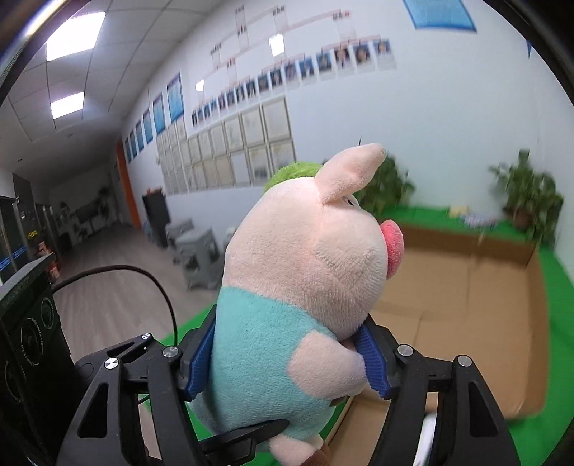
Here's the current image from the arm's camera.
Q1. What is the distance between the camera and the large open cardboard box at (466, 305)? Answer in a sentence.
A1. Its depth is about 35.7 cm.

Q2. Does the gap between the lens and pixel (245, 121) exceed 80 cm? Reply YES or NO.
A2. YES

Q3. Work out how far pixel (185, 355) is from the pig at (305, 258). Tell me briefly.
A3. Roughly 6.0 cm in a straight line.

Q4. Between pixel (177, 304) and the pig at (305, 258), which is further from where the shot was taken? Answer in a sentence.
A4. Pixel (177, 304) lies farther out.

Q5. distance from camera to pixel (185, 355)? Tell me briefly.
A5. Somewhere near 7.2 cm.

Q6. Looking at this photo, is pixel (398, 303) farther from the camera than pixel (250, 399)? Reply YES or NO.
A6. YES

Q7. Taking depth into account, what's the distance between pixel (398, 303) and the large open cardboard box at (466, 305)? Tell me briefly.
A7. Somewhere around 17.3 cm.

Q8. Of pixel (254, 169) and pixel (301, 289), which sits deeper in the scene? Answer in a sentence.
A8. Pixel (254, 169) is further away.

